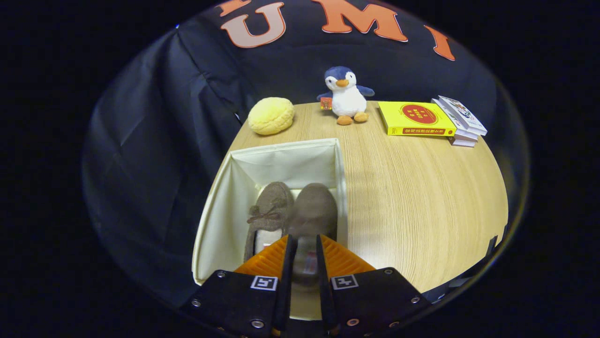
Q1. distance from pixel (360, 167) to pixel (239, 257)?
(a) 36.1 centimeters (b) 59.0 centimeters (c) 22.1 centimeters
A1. (a)

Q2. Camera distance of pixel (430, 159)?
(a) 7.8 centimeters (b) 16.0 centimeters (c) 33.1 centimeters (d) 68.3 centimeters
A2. (c)

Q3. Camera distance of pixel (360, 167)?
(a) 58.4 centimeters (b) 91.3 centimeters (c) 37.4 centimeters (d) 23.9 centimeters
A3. (c)

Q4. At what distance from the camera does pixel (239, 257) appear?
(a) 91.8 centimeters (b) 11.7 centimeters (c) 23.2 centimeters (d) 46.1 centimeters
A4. (c)

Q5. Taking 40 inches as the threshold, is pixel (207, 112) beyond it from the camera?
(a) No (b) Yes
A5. (a)

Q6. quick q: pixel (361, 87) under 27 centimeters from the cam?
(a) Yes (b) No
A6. (b)

